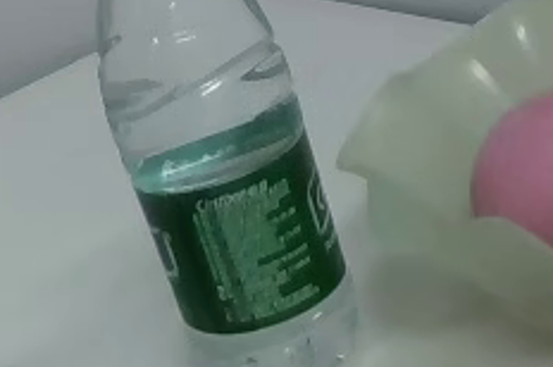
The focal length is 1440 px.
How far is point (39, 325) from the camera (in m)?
0.591
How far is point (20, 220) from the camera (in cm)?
69.6
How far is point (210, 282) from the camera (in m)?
0.463
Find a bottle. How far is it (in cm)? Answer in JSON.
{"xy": [199, 98], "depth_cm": 43.7}
